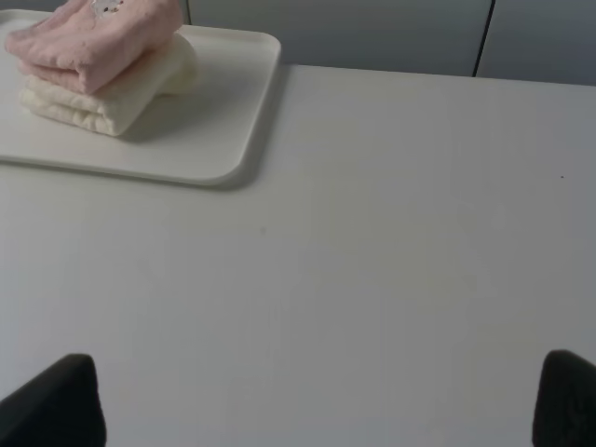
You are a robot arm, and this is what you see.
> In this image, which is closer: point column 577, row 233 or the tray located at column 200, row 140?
Point column 577, row 233.
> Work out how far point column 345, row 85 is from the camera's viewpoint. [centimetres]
Roughly 64 centimetres from the viewpoint.
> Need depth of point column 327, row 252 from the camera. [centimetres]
Close to 47 centimetres.
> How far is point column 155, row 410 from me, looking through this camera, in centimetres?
Point column 155, row 410 sits about 38 centimetres away.
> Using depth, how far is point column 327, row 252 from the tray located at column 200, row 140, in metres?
Around 0.19 metres.
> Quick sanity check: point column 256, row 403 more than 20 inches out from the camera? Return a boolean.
false
